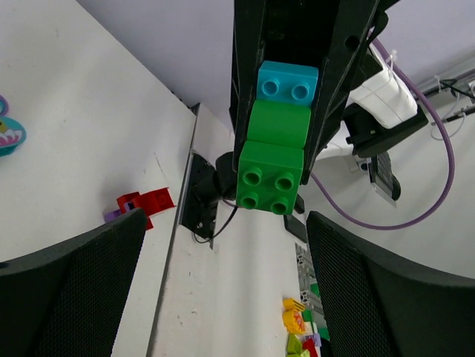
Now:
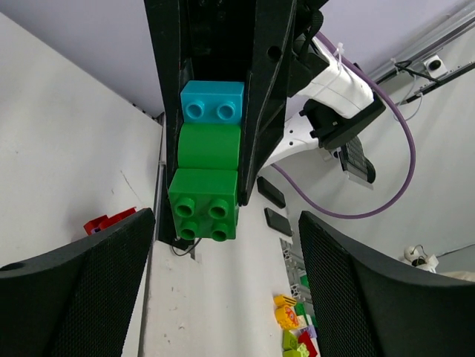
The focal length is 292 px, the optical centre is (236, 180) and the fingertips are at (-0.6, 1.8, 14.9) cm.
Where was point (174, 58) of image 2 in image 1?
[255, 36]
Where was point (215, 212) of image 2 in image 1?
[280, 184]
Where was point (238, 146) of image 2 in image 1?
[307, 127]
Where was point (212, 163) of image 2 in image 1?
[281, 140]
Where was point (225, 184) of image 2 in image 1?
[294, 158]
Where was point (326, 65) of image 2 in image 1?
[379, 70]
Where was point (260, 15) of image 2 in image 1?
[343, 5]
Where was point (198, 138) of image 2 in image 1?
[269, 115]
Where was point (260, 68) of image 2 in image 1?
[337, 56]
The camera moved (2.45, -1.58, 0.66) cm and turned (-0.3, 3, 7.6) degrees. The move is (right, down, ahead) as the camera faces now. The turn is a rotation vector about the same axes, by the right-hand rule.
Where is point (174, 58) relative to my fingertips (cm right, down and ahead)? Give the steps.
Same point in image 1: (255, 36)
Lens distortion: small
Without the rotation = (255, 36) rotated by (0.3, -3, -7.6) degrees = (220, 34)
Shift in x = 220 - 174 = 46 px
Pixels from centre = 220 - 236 = -16 px
Depth = (focal length · move right - pixels from centre · move ahead) / shift = (292 · 2.45 - (-16) · 0.66) / 46 = (715.4 - (-10.56)) / 46 = 725.96 / 46 = 15.8 cm
Right of the camera = (x - centre x) · depth / focal length = (174 - 236) · 15.8 / 292 = -3.4 cm
Down from the camera = (y - centre y) · depth / focal length = (58 - 180) · 15.8 / 292 = -6.6 cm
From the fingertips = (right, down, depth) - fingertips = (-3.4, -6.6, 15.8) - (-0.6, 1.8, 14.9) = (-2.8, -8.4, 0.9) cm
Would closing now pinch that exact spot? no
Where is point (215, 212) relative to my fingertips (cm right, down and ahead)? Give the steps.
Same point in image 1: (280, 184)
Lens distortion: small
Without the rotation = (280, 184) rotated by (0.3, -3, -7.6) degrees = (265, 178)
Shift in x = 265 - 215 = 50 px
Pixels from centre = 265 - 236 = 29 px
Depth = (focal length · move right - pixels from centre · move ahead) / shift = (292 · 2.45 - 29 · 0.66) / 50 = (715.4 - 19.14) / 50 = 696.26 / 50 = 13.9 cm
Right of the camera = (x - centre x) · depth / focal length = (215 - 236) · 13.9 / 292 = -1.0 cm
Down from the camera = (y - centre y) · depth / focal length = (212 - 180) · 13.9 / 292 = 1.5 cm
From the fingertips = (right, down, depth) - fingertips = (-1.0, 1.5, 13.9) - (-0.6, 1.8, 14.9) = (-0.4, -0.3, -1.0) cm
Would closing now pinch that exact spot? yes
